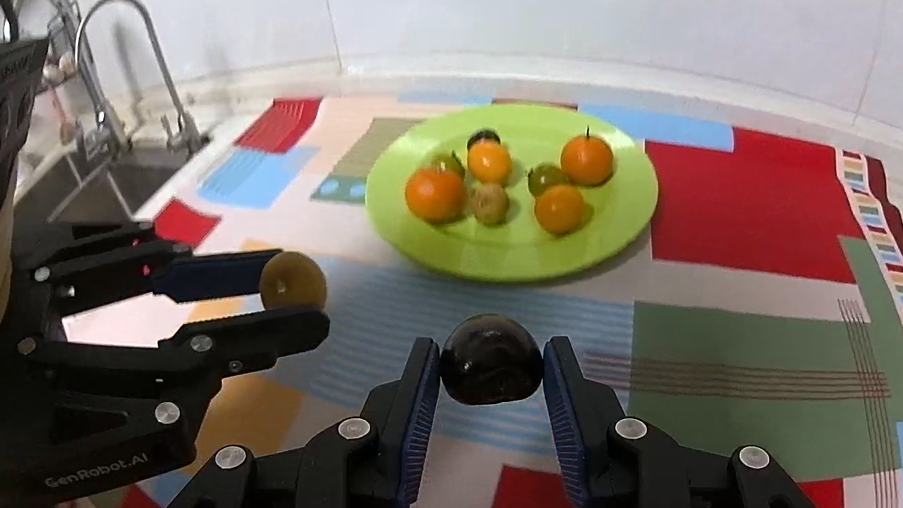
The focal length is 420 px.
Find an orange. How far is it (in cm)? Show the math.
Pixel: (433, 193)
Edges: (405, 195), (464, 195)
Size in pixels = 464 - 405 = 59 px
Real size ≈ 4.0 cm
Distance from the camera = focal length * real size / size in pixels = 420 * 4.0 / 59 = 28.5 cm
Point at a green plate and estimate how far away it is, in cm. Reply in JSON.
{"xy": [513, 251], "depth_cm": 25.9}
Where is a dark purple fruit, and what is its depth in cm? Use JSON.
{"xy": [490, 362], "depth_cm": 11.0}
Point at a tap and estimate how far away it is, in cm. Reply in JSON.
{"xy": [186, 134], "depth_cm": 43.8}
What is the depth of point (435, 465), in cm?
17.4
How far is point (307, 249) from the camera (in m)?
0.29
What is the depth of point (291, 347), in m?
0.13
